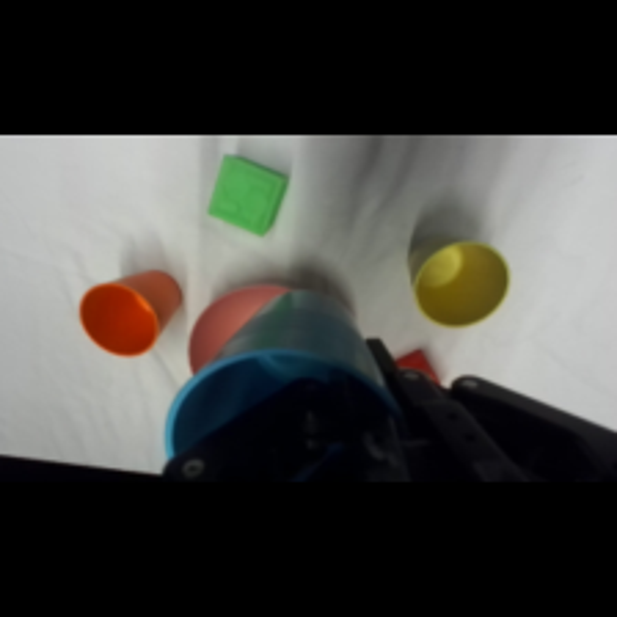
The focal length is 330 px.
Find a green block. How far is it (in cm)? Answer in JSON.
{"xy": [246, 196], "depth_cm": 30.1}
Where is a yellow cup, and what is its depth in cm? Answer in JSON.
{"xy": [455, 285], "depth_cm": 35.0}
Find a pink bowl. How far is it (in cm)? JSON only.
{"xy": [221, 320], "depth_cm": 37.0}
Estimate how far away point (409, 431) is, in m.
0.099
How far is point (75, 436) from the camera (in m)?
0.494
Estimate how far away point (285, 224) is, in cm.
35.5
